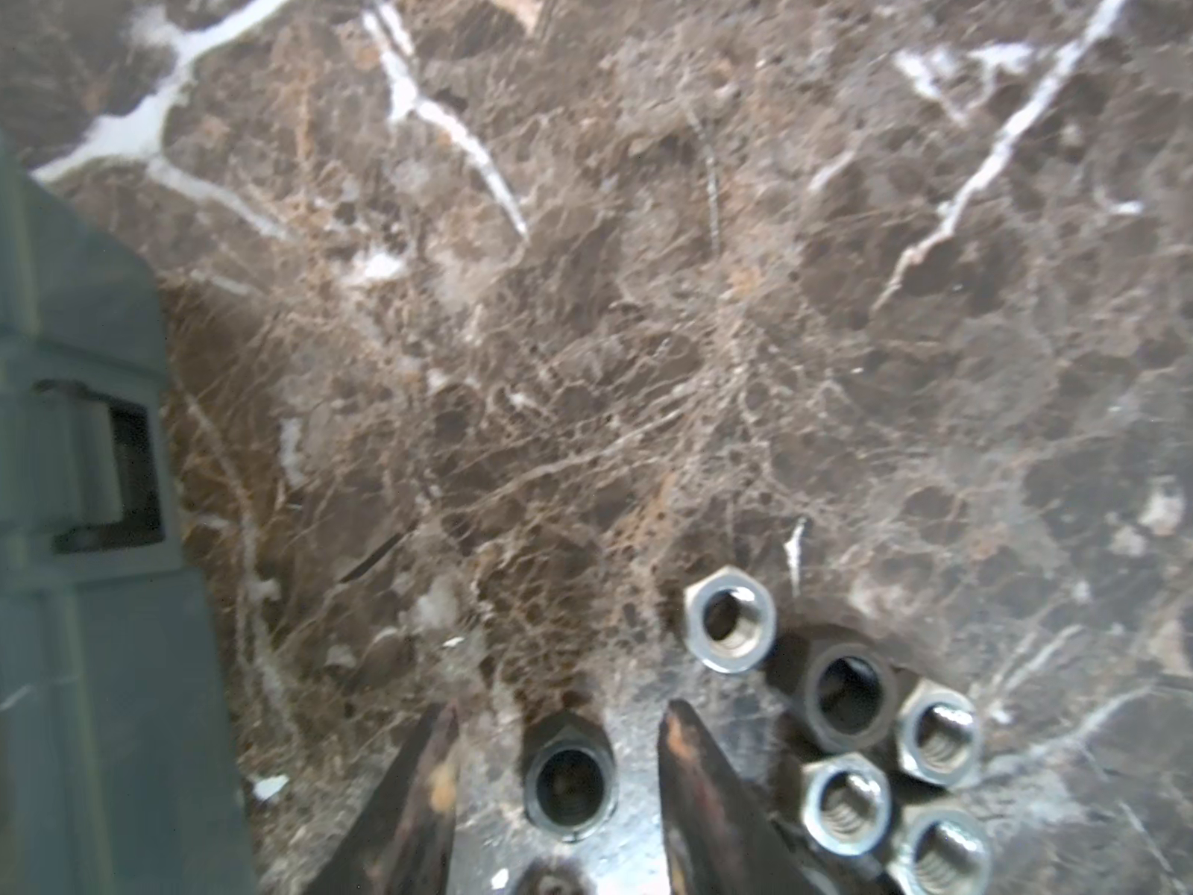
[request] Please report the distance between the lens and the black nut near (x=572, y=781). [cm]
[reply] 11.5
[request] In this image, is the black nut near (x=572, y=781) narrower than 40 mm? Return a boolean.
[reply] True
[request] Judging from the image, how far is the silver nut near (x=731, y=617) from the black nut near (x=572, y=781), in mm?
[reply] 52
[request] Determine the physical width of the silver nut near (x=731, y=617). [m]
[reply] 0.022
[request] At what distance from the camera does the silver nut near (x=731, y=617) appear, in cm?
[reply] 12.6
